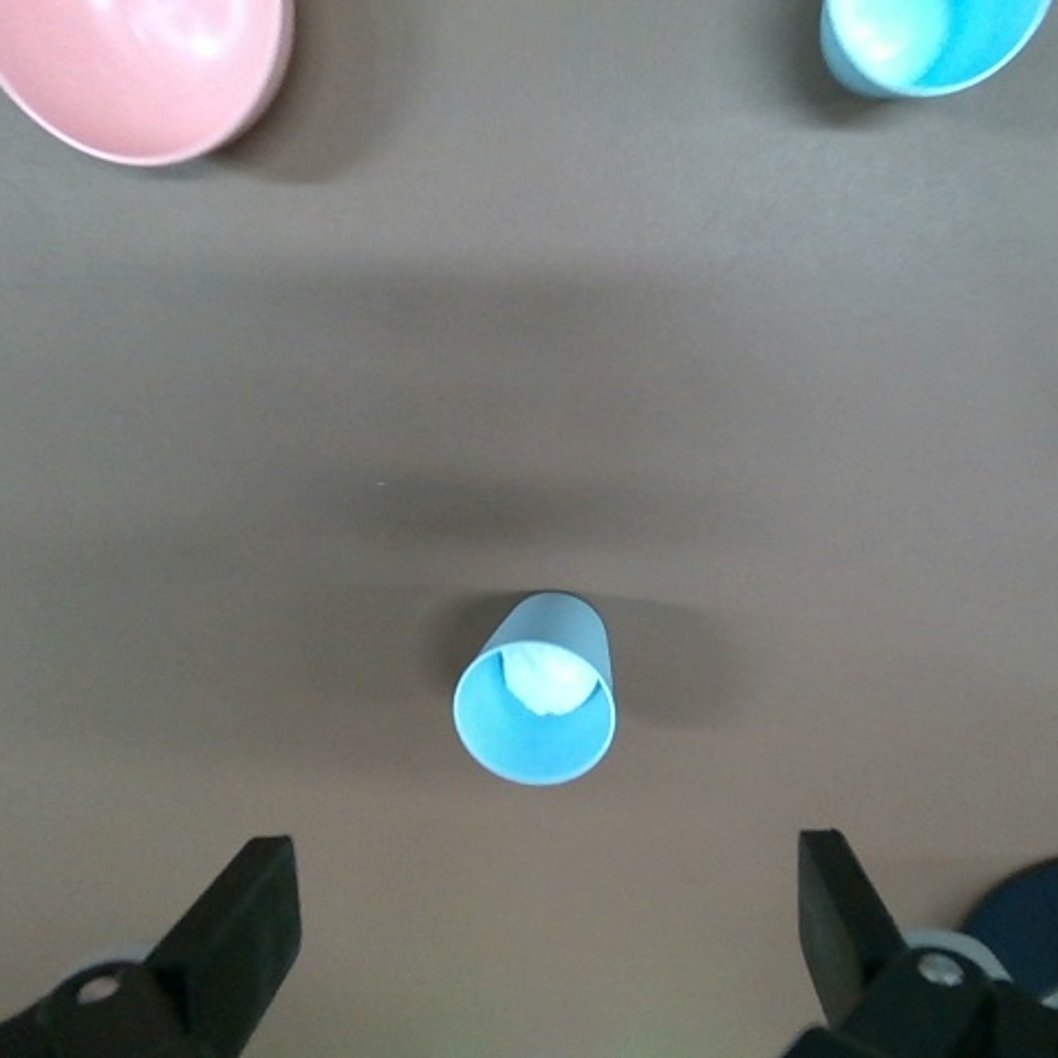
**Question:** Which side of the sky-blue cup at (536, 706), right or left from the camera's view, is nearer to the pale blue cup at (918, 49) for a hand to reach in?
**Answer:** Right.

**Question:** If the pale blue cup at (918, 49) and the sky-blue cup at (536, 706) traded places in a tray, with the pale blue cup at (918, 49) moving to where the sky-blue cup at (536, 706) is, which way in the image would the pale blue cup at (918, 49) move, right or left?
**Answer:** Left.

